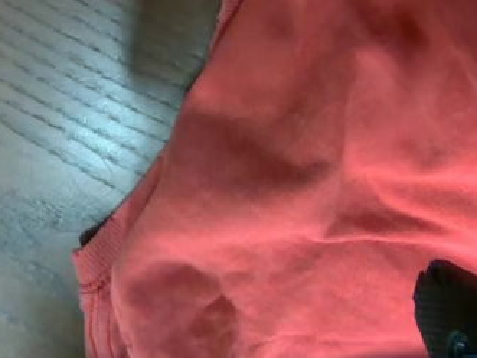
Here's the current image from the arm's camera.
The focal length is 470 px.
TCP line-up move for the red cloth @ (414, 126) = Right: 6.5 centimeters and up: 1.1 centimeters.
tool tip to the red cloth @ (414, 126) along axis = 5.2 centimeters.
